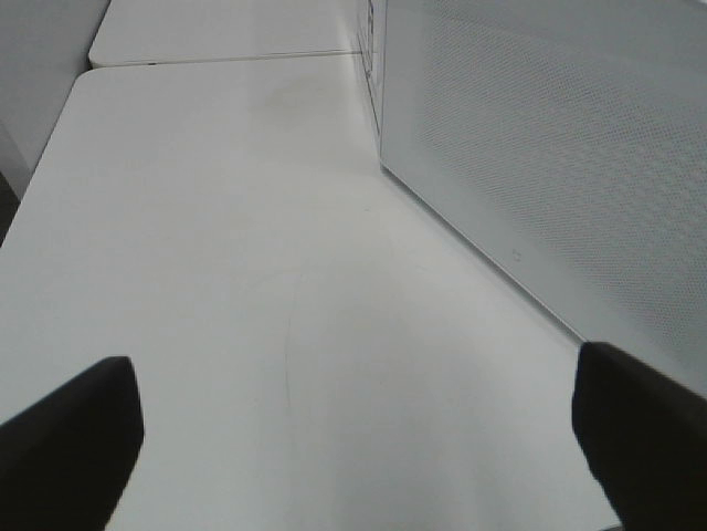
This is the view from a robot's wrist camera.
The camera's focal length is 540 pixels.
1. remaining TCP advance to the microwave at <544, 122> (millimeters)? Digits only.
257
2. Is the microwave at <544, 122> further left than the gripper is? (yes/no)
no
